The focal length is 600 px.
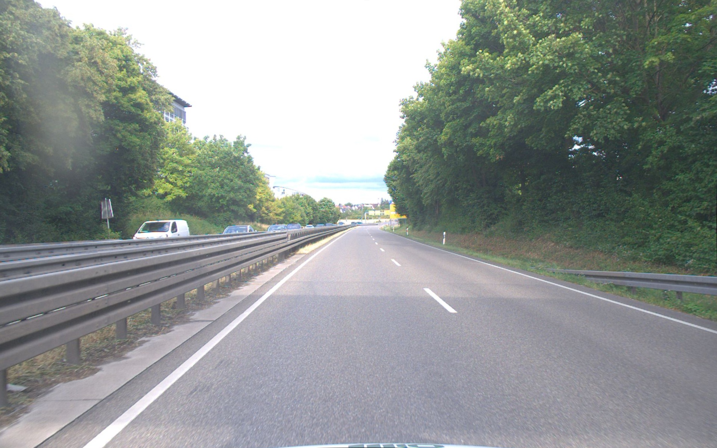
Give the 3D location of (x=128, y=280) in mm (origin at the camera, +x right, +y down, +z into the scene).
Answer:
(-2689, 657, 6881)

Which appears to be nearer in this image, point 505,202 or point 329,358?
point 329,358

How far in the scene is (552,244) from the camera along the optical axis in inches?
1192

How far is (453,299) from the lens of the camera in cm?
1229

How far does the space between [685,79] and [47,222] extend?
30.6 m

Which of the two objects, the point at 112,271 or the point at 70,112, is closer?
the point at 112,271

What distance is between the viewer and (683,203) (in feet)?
65.0

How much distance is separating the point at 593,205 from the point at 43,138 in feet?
83.2

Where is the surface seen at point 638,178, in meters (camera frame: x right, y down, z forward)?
(10.91, -1.60, 24.06)

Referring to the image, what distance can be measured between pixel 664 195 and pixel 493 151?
1126 cm

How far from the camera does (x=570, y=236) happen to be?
94.6ft

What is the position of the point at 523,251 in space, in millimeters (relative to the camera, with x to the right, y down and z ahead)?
(8648, 1591, 32725)

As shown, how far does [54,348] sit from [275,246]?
50.9ft

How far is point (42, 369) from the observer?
615 cm

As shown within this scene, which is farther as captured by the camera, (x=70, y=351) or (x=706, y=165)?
(x=706, y=165)

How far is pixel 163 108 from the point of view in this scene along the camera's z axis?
142 ft

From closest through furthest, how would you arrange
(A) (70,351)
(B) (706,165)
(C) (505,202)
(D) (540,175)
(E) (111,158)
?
(A) (70,351)
(B) (706,165)
(D) (540,175)
(E) (111,158)
(C) (505,202)

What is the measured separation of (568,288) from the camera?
1449 cm

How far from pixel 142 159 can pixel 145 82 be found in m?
8.41

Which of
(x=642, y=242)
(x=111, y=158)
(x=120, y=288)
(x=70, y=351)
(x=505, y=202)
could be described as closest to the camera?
(x=70, y=351)

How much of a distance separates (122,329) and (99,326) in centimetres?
150

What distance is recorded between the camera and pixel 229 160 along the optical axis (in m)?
74.4

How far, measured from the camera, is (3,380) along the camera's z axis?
4.77 m
